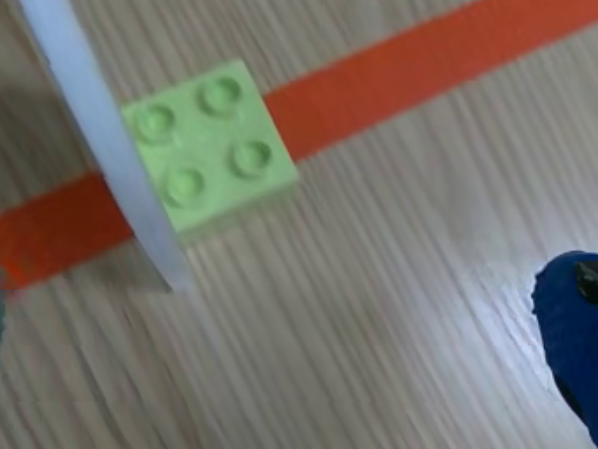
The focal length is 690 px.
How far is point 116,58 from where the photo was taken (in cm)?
18.4

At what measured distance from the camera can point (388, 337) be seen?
17.3cm

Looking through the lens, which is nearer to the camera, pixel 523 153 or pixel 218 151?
pixel 218 151

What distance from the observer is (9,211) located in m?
0.176

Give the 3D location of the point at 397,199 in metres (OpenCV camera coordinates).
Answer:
(0.026, -0.007, 0.179)

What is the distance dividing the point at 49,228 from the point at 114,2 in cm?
6.2

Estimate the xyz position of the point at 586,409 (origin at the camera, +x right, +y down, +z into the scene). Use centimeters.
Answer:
(4.2, 2.7, 9.6)

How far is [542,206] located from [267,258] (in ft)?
0.243

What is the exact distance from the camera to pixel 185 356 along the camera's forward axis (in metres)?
0.171

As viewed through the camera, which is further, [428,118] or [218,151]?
[428,118]

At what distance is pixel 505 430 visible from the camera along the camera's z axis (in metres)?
0.169

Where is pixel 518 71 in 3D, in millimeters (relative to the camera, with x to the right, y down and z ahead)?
(60, -42, 186)

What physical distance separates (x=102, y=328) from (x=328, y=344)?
56 mm

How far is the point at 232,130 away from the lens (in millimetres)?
160

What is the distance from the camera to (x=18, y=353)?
0.560 ft

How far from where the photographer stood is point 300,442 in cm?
16.8

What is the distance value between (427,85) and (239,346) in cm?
8.5

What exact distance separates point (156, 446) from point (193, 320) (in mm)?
32

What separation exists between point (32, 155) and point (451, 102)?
110mm

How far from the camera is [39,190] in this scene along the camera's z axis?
0.584ft
